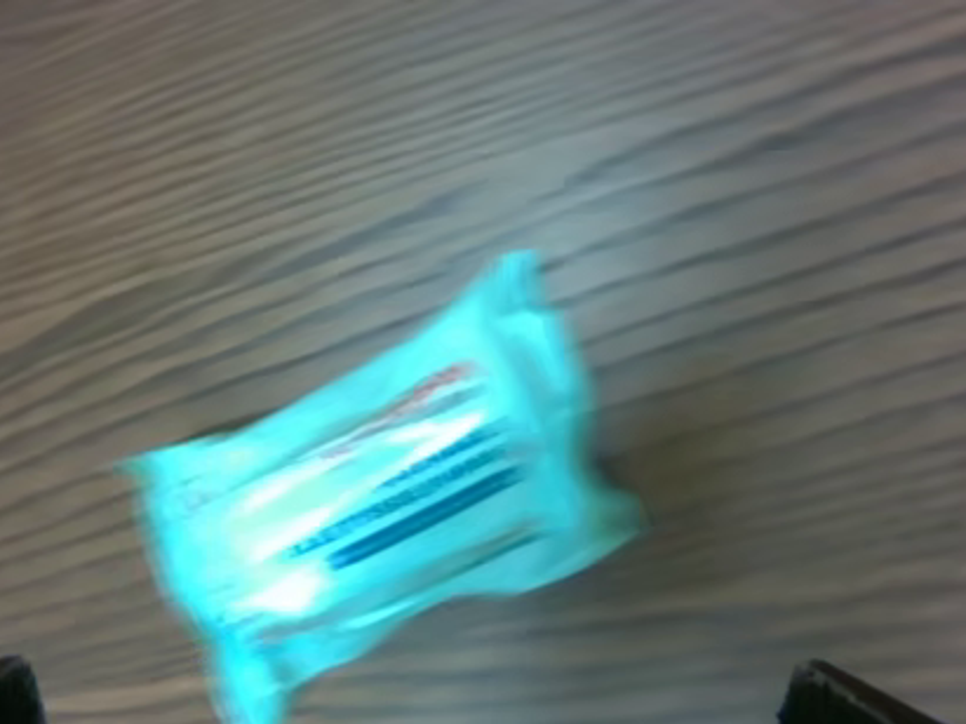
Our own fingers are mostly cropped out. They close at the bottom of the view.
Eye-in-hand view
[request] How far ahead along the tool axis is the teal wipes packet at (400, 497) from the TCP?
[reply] about 0.082m
